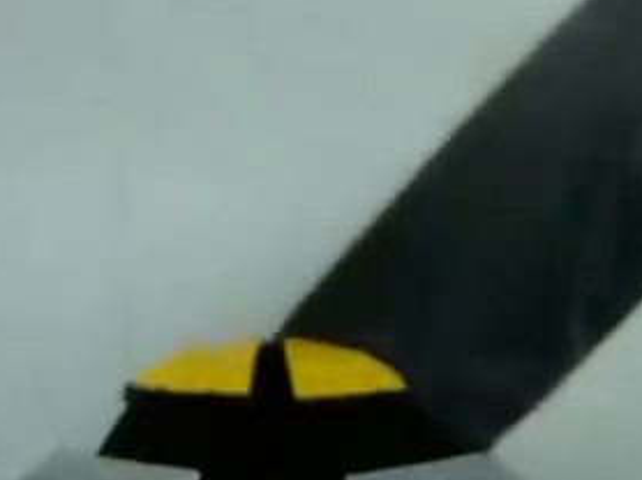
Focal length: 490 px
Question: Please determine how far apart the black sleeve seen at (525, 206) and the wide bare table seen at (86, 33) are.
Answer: Measured in 3D, the distance from the black sleeve seen at (525, 206) to the wide bare table seen at (86, 33) is 0.214 m.

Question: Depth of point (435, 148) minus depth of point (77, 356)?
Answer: The front-to-back separation from point (77, 356) back to point (435, 148) is 0.040 m.

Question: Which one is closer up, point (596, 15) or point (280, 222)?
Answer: Checking point (596, 15) against point (280, 222), the one with less depth is point (280, 222).

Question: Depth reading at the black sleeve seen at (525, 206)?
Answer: From the look of it, the black sleeve seen at (525, 206) is 0.193 m from the camera.

